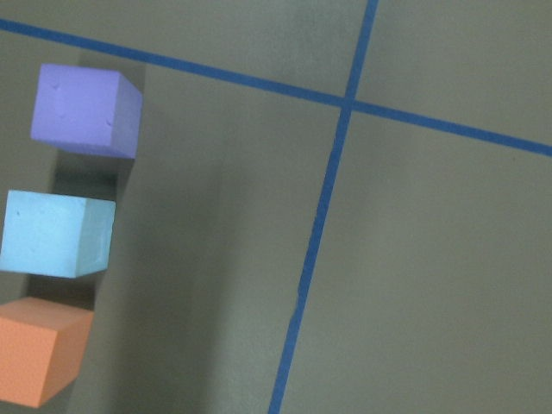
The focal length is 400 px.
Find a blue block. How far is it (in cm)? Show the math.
Pixel: (56, 235)
Edges: (52, 275), (61, 196)
Span in pixels = sqrt((61 - 52)^2 + (275 - 196)^2) = 80 px
Real span ≈ 5.9 cm
Depth = focal length * real span / span in pixels = 400 * 5.9 / 80 = 29.5 cm
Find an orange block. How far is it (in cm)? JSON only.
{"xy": [43, 332], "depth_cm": 29.6}
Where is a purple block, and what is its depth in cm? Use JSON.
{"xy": [87, 107], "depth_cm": 30.6}
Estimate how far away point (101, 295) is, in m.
0.361
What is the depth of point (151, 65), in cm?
36.9
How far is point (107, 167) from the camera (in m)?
0.365
